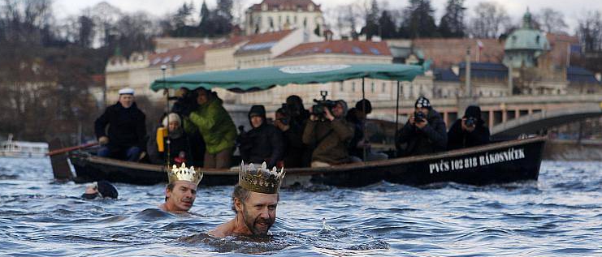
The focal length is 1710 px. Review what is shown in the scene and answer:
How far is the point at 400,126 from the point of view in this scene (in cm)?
6963

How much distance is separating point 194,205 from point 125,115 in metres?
6.35

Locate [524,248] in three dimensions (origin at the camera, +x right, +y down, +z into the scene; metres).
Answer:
(1.85, 0.99, 14.18)

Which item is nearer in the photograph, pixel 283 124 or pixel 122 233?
pixel 122 233

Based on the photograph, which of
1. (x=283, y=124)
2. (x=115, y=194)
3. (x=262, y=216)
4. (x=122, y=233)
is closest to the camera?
(x=262, y=216)

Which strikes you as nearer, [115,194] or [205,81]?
[115,194]

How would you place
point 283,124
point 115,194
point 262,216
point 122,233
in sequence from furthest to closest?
1. point 283,124
2. point 115,194
3. point 122,233
4. point 262,216

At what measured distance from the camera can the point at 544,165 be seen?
6010 cm

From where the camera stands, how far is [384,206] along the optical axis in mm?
19594

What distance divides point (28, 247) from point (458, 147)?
1274 cm

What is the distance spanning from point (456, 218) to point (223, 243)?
4.95 metres

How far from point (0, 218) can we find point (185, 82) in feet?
33.6

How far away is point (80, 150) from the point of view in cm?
2864

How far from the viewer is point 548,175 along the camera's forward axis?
39.0m

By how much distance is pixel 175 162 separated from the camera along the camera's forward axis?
24.1 meters

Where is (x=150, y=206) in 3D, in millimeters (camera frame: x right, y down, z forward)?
(-1646, 854, 18764)

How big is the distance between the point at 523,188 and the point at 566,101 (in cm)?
4644

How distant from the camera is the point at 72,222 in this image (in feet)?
53.3

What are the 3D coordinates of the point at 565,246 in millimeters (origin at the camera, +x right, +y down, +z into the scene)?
(2207, 992, 14329)

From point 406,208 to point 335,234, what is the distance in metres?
4.14

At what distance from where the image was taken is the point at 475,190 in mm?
23845

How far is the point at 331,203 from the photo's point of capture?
2027 cm

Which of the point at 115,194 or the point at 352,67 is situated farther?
the point at 352,67
